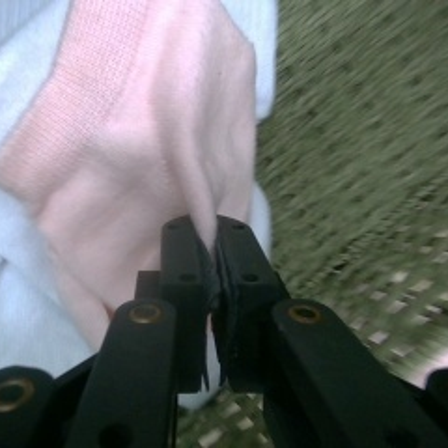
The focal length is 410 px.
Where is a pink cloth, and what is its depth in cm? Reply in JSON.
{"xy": [127, 152], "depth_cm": 10.7}
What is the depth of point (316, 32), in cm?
16.6
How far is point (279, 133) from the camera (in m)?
0.169
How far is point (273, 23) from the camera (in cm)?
15.4
